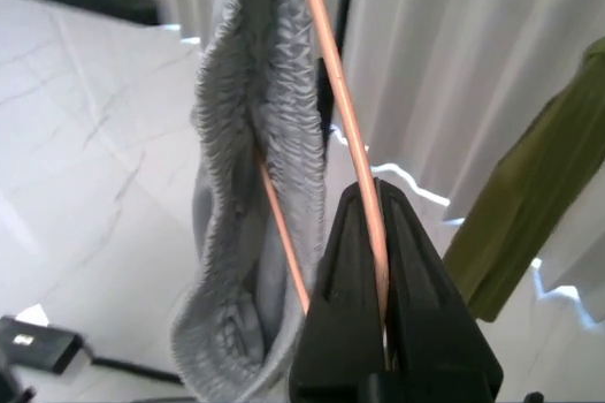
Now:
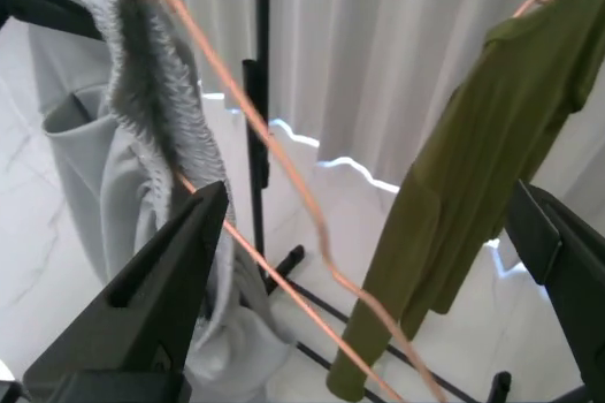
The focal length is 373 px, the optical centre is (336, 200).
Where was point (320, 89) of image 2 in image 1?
[374, 95]
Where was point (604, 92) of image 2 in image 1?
out of view
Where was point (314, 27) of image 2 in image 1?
[376, 35]
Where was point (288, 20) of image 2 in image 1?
[351, 27]
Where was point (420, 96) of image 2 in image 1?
[474, 109]
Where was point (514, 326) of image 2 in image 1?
[550, 349]
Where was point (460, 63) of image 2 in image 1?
[519, 80]
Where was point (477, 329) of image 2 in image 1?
[511, 347]
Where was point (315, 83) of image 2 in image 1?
[370, 89]
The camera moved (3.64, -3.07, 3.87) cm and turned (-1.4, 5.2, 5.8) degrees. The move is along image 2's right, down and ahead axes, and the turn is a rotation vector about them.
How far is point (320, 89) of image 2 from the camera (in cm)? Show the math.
Match in image 1: (374, 95)
Lens distortion: small
Without the rotation = (374, 95) rotated by (1.4, -5.2, -5.8) degrees = (329, 84)
Disparity in x = 329 - 320 = 9 px, too small to triangulate
Depth: about 144.9 cm
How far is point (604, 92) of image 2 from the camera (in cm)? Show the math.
Match in image 1: out of view, so can't triangulate
Depth: about 91.7 cm
